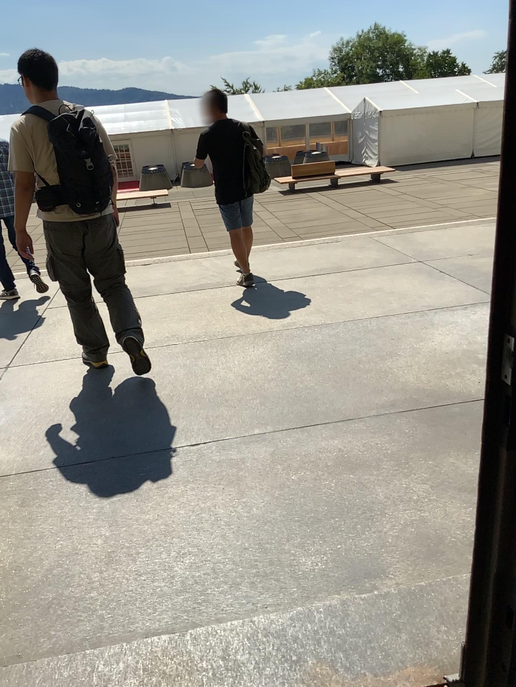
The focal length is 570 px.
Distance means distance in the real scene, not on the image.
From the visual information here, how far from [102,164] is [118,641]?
2.28m

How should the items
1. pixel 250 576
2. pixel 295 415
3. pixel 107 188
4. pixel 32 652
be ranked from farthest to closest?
pixel 107 188, pixel 295 415, pixel 250 576, pixel 32 652

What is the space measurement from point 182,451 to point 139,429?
0.34 m

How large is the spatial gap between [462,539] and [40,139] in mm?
2751

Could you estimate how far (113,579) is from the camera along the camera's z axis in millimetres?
1893

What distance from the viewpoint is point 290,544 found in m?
1.97

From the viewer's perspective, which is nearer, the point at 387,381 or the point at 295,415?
the point at 295,415

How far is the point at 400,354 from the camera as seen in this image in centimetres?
344

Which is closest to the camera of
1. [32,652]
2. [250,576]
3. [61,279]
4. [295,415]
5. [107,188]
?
[32,652]

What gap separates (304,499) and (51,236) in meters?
2.07

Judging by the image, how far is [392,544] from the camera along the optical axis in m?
1.92

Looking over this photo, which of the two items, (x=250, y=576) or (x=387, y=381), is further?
(x=387, y=381)

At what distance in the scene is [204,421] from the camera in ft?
9.49

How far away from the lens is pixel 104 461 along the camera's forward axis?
102 inches

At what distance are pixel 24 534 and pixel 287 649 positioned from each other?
1.13 metres

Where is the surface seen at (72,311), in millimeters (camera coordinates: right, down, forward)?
(-1123, -151, 3475)

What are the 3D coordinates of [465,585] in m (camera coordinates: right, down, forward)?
(0.63, 0.75, 1.71)

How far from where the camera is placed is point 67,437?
9.39 ft

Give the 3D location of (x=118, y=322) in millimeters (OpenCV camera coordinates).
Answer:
(-825, -83, 3393)

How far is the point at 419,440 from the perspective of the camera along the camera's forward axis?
2.52 metres

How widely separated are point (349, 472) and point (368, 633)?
2.63 ft

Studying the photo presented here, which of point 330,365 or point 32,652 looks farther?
point 330,365

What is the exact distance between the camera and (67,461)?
262 centimetres
